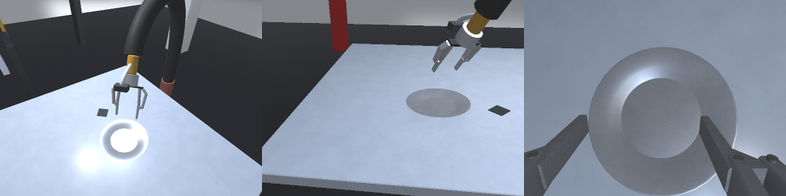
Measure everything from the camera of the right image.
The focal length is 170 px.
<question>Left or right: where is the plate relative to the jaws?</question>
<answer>Hmm, right.</answer>
